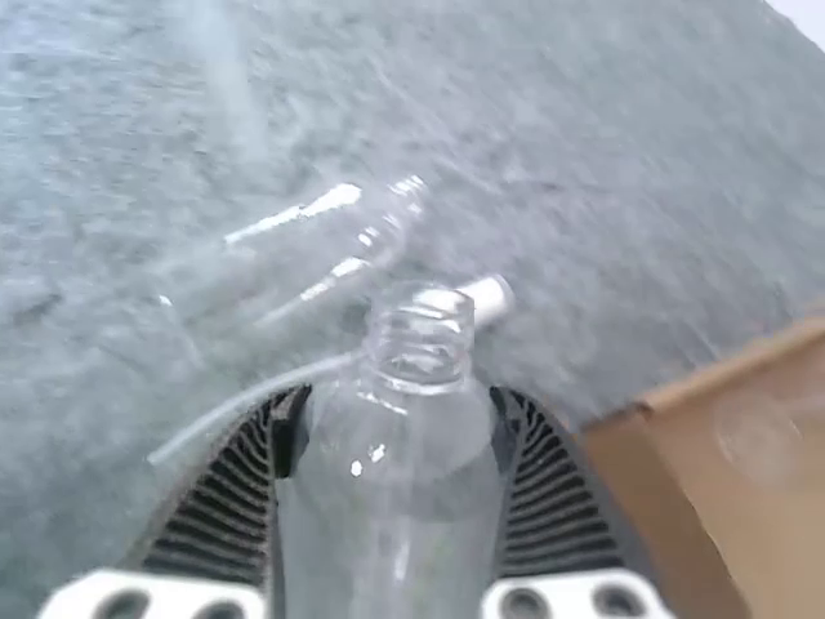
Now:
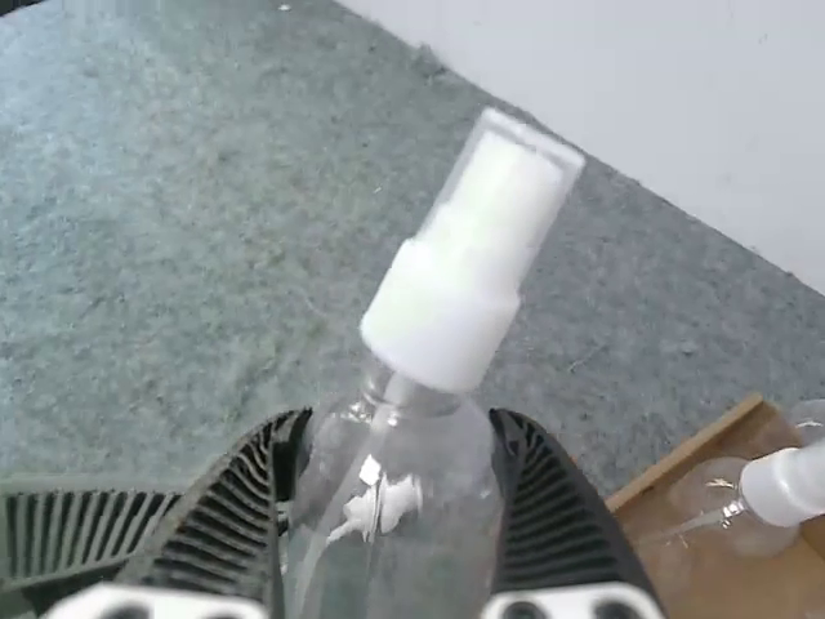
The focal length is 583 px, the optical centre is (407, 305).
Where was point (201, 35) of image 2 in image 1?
out of view
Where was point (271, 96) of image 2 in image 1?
out of view
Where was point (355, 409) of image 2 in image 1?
moved
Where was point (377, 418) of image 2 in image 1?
moved
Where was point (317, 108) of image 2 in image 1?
out of view
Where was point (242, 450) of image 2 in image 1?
on the gripper
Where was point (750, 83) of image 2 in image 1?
out of view
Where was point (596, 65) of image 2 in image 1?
out of view
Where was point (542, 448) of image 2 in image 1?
on the gripper
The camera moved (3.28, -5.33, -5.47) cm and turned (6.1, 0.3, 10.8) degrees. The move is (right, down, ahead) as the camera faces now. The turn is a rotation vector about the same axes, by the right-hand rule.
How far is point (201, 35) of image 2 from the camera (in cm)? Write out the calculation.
Same point in image 1: out of view, so can't triangulate
Depth ≈ 50.9 cm
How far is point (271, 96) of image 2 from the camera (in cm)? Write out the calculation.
Same point in image 1: out of view, so can't triangulate
Depth ≈ 47.0 cm
